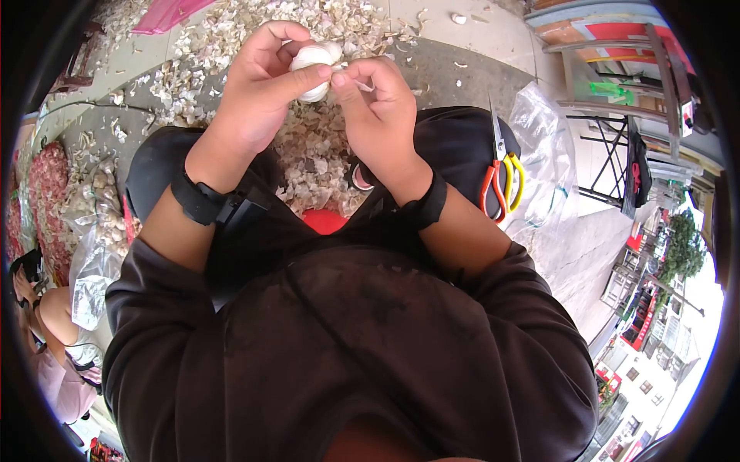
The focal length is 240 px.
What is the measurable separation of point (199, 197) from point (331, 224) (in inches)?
20.54

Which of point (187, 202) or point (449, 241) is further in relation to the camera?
point (449, 241)

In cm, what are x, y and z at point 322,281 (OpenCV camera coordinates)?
(-4.4, 4.9, 21.9)

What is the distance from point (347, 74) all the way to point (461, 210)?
190mm

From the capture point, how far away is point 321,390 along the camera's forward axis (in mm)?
125

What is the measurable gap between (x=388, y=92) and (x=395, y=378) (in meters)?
0.23

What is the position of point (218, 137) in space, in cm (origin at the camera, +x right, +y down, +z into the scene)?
(-12.3, -7.5, 15.4)

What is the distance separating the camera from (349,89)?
18.6 cm

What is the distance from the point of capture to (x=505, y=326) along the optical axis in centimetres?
17.4

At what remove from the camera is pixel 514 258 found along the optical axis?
268mm

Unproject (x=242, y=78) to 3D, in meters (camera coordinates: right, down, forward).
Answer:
(-0.100, -0.119, 0.139)

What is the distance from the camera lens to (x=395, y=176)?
232 millimetres

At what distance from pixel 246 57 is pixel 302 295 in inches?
8.40

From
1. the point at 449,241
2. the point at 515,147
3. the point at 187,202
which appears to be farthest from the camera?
the point at 515,147

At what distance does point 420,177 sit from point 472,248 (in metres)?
0.10

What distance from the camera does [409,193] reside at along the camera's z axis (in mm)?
248

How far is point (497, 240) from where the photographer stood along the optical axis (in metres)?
0.27

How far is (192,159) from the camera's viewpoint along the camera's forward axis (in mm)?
159

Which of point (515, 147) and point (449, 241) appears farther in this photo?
point (515, 147)

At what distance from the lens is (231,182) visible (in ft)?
0.63

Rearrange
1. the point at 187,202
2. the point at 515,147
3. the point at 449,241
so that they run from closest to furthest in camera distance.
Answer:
1. the point at 187,202
2. the point at 449,241
3. the point at 515,147

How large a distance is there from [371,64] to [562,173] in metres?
0.41
